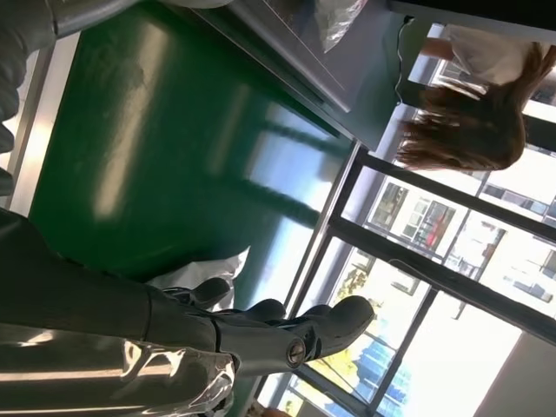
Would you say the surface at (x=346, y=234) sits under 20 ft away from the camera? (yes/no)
yes

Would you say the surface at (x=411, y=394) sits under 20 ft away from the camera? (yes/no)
yes

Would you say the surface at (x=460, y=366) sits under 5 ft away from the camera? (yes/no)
no

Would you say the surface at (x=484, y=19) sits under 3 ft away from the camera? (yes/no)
yes

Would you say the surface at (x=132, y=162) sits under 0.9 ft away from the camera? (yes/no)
no

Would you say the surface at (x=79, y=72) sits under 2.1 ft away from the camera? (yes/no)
yes

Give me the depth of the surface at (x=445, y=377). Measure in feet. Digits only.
10.4

